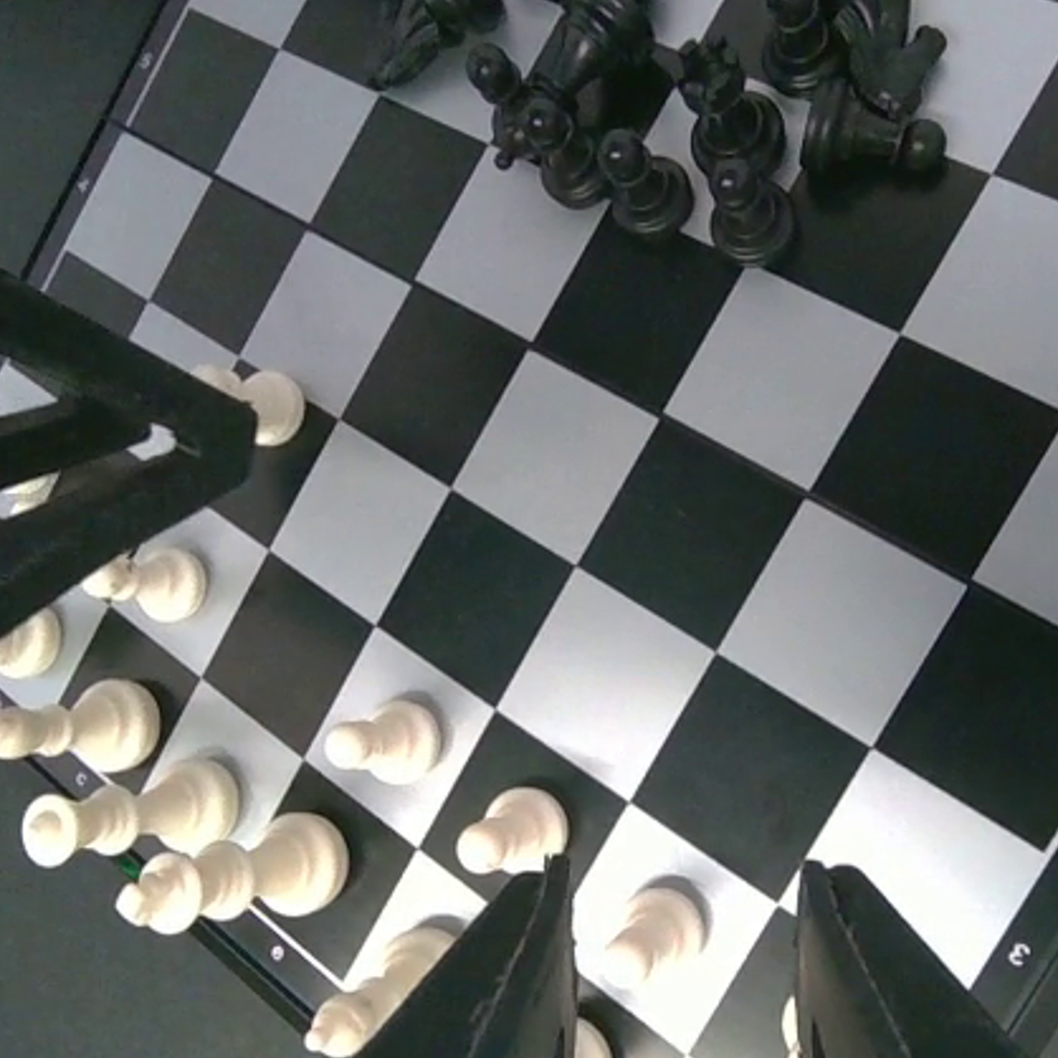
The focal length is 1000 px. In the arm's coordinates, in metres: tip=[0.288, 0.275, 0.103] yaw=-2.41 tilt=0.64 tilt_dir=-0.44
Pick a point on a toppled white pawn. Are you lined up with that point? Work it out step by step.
Toppled white pawn: at (348, 1018)
Where the gripper would land if lowered vertically: (808, 829)
Offset right in the image: about -0.069 m
Offset up in the image: about -0.028 m
Image right, in the arm's axes = (cos(yaw), sin(yaw)) = (cos(-2.41), sin(-2.41)) = (-0.744, -0.668)
Image up, in the arm's axes = (-sin(yaw), cos(yaw)) = (0.668, -0.744)
Move = offset right * image right + offset up * image up = -0.069 * (-0.744, -0.668) + (-0.028) * (0.668, -0.744) = (0.033, 0.067) m
New position = tip + move = (0.288, 0.275) + (0.033, 0.067) = (0.321, 0.342) m
Distance to move = sqrt(0.033^2 + 0.067^2) = 0.075 m
Lined up (within 0.02 m)? 0.075 >= 0.02, so no
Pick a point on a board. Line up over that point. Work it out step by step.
Board: at (894, 550)
Where the gripper would land if lowered vertically: (808, 829)
Offset right in the image: about 0.017 m
Offset up in the image: about 0.047 m
Image right, in the arm's axes = (cos(yaw), sin(yaw)) = (cos(-2.41), sin(-2.41)) = (-0.744, -0.668)
Image up, in the arm's axes = (-sin(yaw), cos(yaw)) = (0.668, -0.744)
Move = offset right * image right + offset up * image up = 0.017 * (-0.744, -0.668) + 0.047 * (0.668, -0.744) = (0.019, -0.046) m
New position = tip + move = (0.288, 0.275) + (0.019, -0.046) = (0.307, 0.229) m
Distance to move = sqrt(0.019^2 + (-0.046)^2) = 0.050 m
Lined up to begin with (within 0.02 m)? 0.050 >= 0.02, so no
